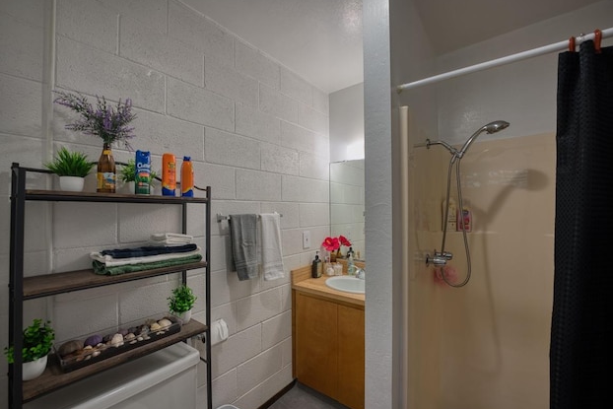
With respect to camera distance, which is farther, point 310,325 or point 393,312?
point 310,325

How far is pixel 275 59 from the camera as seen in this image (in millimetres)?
1901

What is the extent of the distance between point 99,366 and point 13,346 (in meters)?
0.25

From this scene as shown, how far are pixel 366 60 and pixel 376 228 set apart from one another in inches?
27.8

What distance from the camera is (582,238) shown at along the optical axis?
2.11 feet

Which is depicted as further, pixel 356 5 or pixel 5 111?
pixel 356 5

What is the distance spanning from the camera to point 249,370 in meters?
1.70

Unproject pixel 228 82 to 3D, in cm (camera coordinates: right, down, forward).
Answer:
(-51, -79, 160)

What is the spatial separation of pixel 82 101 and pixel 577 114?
5.64 ft

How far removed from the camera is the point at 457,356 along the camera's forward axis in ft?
5.66

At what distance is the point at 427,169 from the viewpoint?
136cm

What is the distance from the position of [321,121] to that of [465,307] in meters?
1.91

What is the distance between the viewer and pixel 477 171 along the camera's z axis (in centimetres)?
172

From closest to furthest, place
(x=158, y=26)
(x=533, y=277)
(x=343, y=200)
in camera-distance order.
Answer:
(x=158, y=26) < (x=533, y=277) < (x=343, y=200)

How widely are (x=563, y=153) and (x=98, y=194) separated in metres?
1.47

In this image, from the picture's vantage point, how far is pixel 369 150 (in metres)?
1.04

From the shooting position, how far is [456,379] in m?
1.71

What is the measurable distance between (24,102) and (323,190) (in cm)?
191

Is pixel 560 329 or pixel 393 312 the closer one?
pixel 560 329

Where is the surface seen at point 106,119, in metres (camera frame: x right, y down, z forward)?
(-0.80, -0.34, 1.00)

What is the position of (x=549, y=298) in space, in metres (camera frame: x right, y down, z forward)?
(1.46, 0.56, 1.48)

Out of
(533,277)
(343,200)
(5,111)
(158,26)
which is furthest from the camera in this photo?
(343,200)

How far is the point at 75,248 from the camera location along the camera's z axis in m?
1.02
